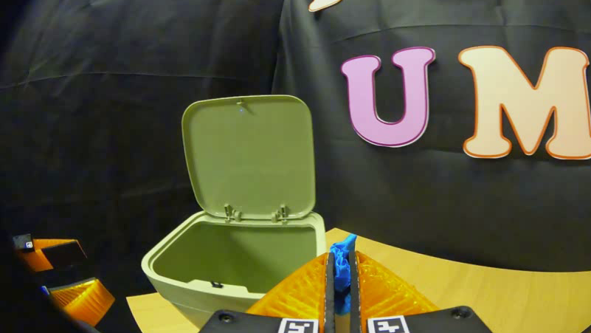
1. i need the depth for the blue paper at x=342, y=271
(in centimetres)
11.5 cm
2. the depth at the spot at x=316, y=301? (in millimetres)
86 mm
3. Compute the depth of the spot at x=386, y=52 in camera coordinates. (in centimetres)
59.1 cm
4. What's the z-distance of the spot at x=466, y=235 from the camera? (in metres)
0.480 m
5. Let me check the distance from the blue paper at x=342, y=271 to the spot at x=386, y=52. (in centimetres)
68.5 cm
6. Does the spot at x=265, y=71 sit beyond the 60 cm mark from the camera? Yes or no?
yes
